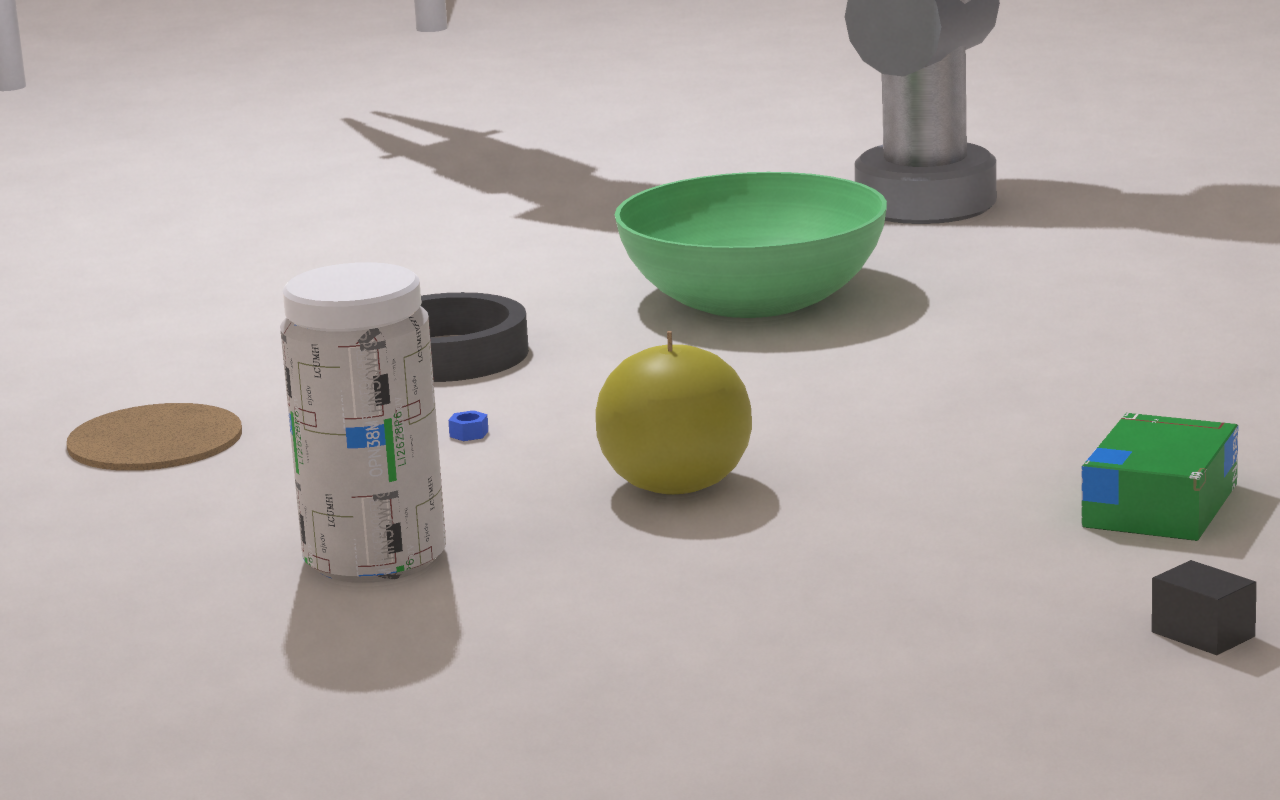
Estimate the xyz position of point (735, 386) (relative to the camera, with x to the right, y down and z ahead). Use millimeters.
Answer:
(49, -7, 1469)

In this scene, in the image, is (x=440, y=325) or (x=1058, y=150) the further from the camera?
(x=1058, y=150)

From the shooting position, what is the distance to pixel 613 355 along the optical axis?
1705 millimetres

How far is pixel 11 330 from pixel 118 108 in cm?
58.2

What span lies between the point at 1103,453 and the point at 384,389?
35.5cm

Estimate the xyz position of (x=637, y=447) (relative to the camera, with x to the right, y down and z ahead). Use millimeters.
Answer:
(-1, 24, 1456)

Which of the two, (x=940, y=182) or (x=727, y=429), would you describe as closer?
(x=727, y=429)

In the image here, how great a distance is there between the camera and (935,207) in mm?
1922

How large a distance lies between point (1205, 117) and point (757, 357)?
0.615 meters

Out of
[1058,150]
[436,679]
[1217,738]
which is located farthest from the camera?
[1058,150]

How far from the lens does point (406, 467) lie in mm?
1383

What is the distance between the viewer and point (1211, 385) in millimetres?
1605

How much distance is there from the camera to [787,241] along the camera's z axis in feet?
6.036

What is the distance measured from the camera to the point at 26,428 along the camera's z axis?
1.636 metres

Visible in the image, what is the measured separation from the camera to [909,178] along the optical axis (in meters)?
1.918

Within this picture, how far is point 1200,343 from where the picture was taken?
5.488 ft
